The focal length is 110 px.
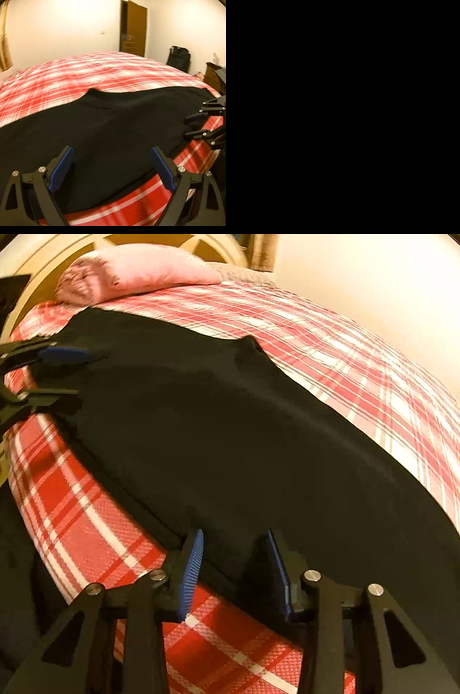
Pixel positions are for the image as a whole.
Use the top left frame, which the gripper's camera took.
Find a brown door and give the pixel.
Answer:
(133, 27)

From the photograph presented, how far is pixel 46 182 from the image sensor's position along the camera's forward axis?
54 millimetres

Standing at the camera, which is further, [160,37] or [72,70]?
[160,37]

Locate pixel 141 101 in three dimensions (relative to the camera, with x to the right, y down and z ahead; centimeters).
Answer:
(6.9, -2.8, 25.2)

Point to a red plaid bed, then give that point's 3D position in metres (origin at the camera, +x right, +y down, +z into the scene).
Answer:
[97,73], at (-0.076, -0.198, 0.497)

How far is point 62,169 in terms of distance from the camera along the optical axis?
8.0cm

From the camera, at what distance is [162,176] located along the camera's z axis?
7.5 centimetres

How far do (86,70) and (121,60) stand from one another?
40.5cm

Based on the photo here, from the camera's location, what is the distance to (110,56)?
1.00m

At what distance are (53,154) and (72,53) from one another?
2269mm

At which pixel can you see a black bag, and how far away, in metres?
(179, 57), 1.752 metres

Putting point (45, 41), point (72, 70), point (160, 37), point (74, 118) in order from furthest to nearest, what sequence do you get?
point (160, 37) → point (45, 41) → point (72, 70) → point (74, 118)

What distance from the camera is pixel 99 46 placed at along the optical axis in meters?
2.06

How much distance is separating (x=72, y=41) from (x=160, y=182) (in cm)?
238.3

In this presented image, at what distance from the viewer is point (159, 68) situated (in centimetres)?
66.6

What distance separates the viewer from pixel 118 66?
0.58 m

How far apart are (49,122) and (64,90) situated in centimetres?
18.6

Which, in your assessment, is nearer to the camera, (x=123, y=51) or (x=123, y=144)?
(x=123, y=144)

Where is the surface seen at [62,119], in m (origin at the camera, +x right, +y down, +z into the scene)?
(-0.095, 0.012, 0.183)

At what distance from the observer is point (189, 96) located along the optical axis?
0.31 meters
